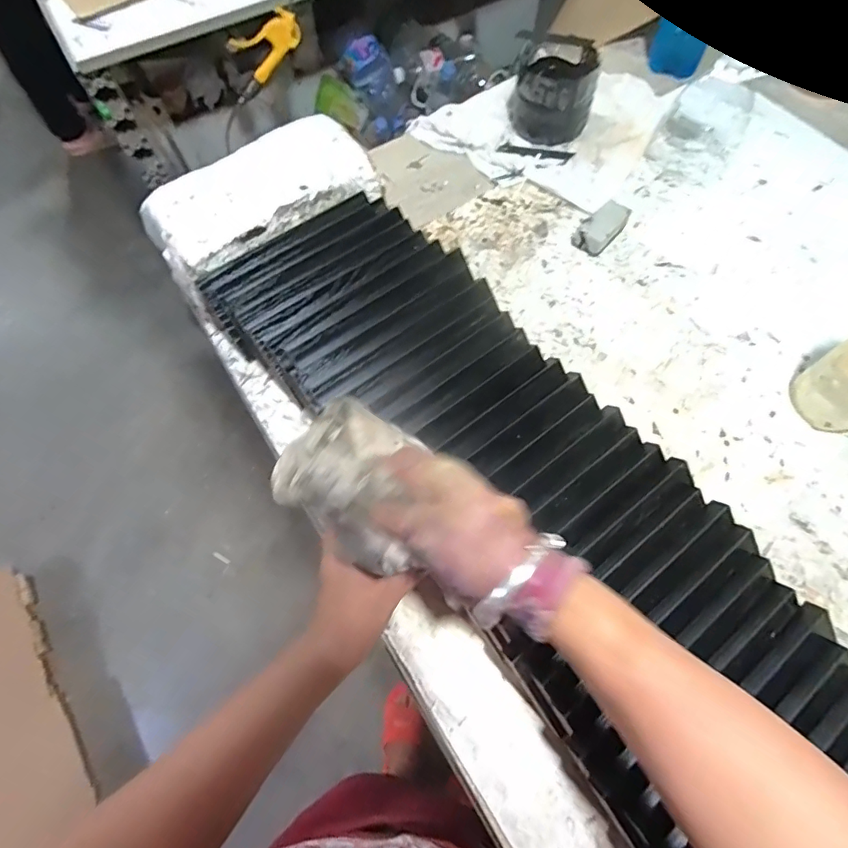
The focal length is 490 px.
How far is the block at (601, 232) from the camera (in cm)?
59.1
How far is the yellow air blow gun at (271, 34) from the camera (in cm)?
96.0
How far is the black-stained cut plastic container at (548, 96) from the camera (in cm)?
64.4
